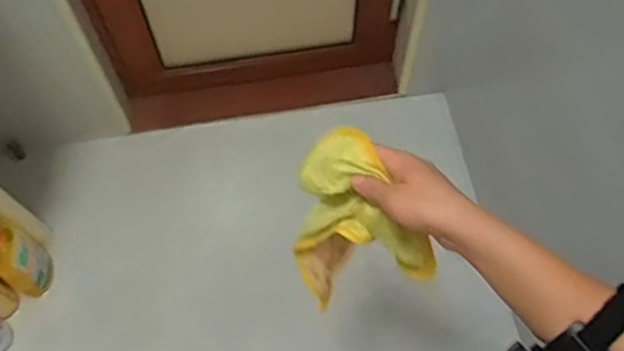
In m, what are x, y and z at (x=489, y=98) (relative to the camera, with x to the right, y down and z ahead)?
(0.386, -0.167, 1.386)

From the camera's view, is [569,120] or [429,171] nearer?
[429,171]

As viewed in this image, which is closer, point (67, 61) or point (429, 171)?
point (429, 171)

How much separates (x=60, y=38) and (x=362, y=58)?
0.717m

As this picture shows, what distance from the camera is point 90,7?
1.296 metres

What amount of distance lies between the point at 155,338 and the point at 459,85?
0.871m

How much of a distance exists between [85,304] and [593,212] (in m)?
1.069

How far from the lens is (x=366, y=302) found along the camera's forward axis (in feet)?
4.492

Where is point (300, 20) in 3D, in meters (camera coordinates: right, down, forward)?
(-0.028, -0.365, 1.519)

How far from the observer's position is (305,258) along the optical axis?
693 millimetres

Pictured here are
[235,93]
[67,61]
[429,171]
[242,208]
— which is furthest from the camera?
[235,93]

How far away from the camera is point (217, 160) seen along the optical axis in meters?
1.471

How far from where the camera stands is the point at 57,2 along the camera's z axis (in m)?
1.166

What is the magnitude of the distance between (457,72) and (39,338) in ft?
3.535

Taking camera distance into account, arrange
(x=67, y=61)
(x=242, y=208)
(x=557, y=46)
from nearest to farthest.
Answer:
(x=557, y=46), (x=67, y=61), (x=242, y=208)

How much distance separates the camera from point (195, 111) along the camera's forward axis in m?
1.701

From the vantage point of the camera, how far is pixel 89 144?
1551mm

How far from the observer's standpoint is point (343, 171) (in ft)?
1.795

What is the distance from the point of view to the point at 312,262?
69.3 centimetres

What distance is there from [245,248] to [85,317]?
373 millimetres

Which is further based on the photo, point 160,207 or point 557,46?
point 160,207

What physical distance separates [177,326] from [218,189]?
31.8 centimetres

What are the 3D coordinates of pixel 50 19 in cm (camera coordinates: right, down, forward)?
(-48.8, -29.1, 120.0)
